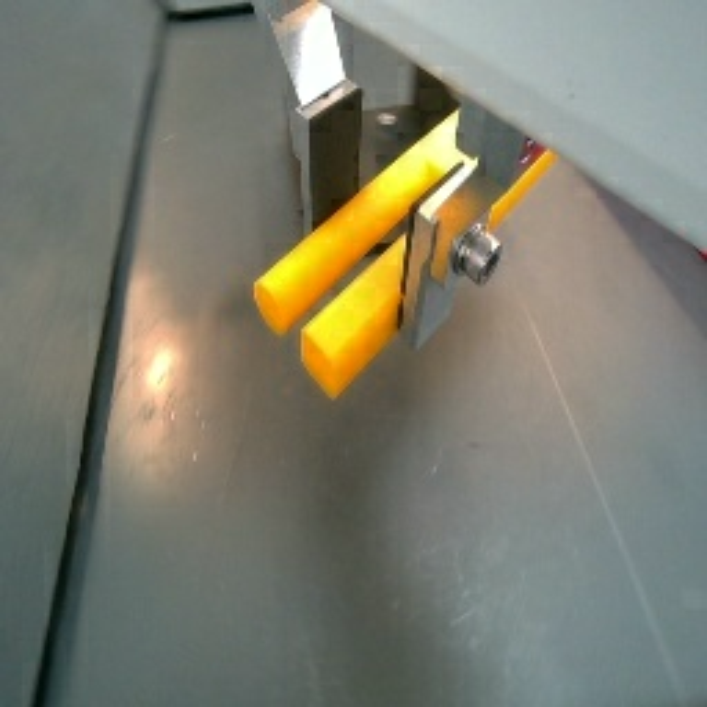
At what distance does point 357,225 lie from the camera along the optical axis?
14.5 centimetres

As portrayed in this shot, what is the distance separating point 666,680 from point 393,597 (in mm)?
110

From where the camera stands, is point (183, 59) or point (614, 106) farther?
point (183, 59)

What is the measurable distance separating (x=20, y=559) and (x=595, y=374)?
0.938 feet

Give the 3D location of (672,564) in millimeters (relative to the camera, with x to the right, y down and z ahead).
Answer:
(146, 70, 192)

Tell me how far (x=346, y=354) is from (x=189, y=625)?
4.98 inches

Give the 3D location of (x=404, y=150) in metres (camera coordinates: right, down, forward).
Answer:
(0.044, -0.116, 0.323)

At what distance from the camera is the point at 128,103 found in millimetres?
347

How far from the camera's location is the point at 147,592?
0.191m

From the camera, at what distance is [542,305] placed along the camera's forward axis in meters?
0.262

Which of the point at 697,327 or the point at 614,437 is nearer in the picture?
the point at 614,437

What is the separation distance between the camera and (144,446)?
224 millimetres

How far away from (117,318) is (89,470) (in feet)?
0.252

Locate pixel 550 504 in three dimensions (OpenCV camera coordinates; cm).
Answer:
(9.8, 5.3, 20.6)

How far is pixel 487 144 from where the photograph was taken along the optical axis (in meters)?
0.099

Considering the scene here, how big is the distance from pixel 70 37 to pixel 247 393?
0.272m

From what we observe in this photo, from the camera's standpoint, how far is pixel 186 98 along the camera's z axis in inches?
14.97

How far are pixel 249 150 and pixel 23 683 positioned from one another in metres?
0.284

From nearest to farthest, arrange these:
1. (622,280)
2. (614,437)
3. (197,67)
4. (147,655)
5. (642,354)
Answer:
(147,655) → (614,437) → (642,354) → (622,280) → (197,67)

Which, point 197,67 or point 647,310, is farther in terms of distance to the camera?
point 197,67

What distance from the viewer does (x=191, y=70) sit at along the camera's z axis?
402 mm

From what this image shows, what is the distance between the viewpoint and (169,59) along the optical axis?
16.28 inches

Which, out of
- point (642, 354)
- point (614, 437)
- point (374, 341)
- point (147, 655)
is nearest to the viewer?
point (374, 341)
